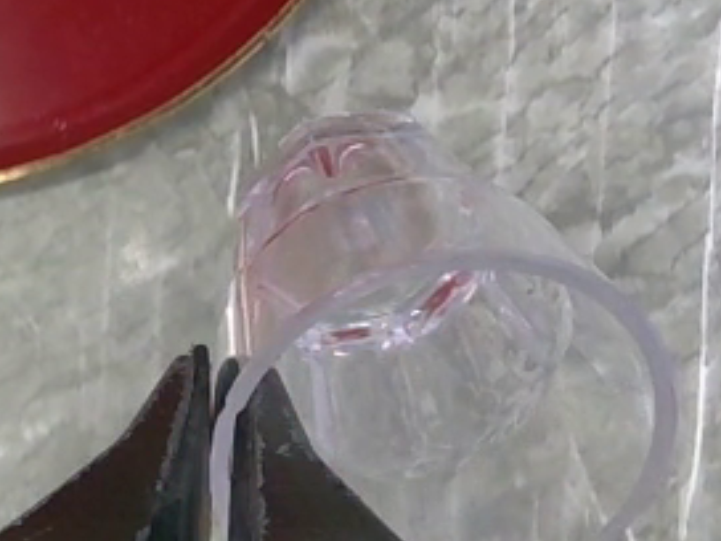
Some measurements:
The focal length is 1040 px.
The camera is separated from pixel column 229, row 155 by 30.1 centimetres.
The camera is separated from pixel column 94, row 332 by 29.1 centimetres.
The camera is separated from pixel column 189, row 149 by 29.7 centimetres.
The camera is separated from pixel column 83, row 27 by 28.4 centimetres.
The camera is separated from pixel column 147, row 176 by 29.4 centimetres.
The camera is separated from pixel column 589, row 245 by 33.5 centimetres.
